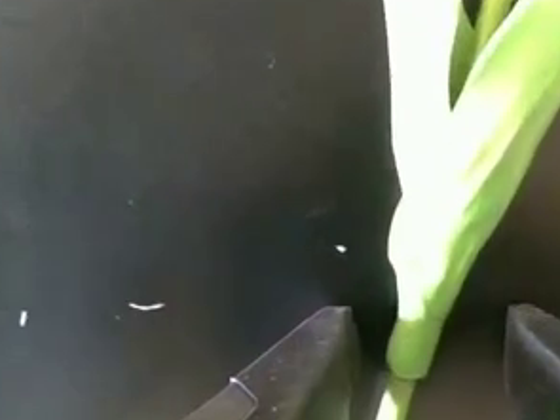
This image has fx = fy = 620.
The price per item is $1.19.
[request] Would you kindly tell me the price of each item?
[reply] Each item costs $1.19.
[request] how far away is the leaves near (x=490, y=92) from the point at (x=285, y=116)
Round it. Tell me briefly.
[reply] 4 centimetres or so.
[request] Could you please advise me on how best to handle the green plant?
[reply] Grip it gently near its narrow lower end so that you don't crush or tear it.
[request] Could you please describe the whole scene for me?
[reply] A green plant with broad, brightly lit leaves reaches down the right side of the view, narrowing to a thin base near the bottom. Two dark gripper jaws sit on either side of that base. The background is mostly dark, with a few small white specks.
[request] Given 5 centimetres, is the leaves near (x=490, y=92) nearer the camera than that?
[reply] no
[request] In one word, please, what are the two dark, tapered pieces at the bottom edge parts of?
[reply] Gripper
